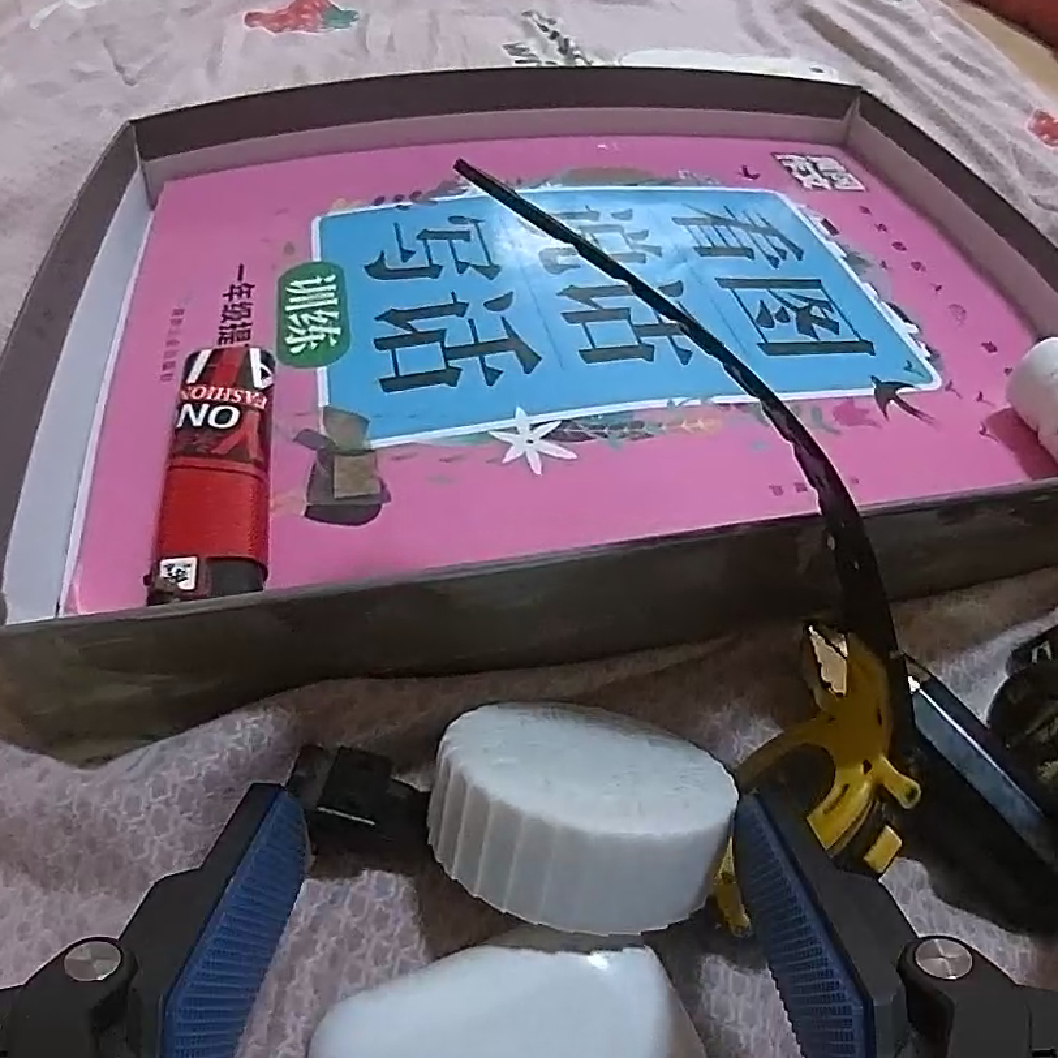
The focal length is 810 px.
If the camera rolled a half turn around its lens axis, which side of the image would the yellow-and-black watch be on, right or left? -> left
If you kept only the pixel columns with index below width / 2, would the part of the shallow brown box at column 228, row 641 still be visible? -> yes
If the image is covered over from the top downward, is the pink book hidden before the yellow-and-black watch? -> yes
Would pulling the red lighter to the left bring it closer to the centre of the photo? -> no
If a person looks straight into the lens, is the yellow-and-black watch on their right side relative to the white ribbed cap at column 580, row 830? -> no
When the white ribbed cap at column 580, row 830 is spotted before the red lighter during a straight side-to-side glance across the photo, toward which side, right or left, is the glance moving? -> left
